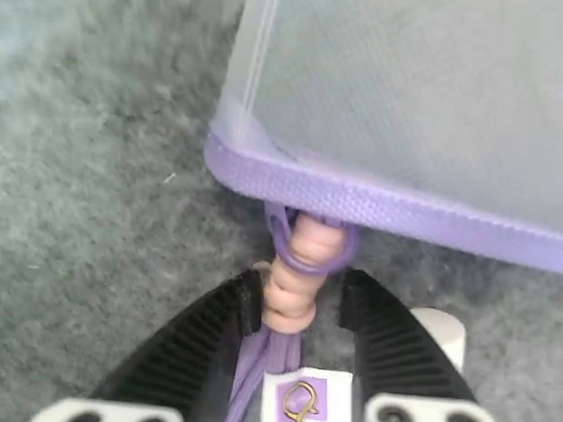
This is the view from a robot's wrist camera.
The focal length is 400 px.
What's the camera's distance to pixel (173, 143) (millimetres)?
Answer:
113 millimetres.
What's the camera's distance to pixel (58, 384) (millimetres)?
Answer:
141 millimetres.
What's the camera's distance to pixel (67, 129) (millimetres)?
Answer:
112 millimetres.
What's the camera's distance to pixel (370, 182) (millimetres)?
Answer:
115 millimetres.
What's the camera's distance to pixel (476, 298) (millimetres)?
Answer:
127 millimetres.
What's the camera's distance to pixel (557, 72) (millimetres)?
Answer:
105 millimetres.
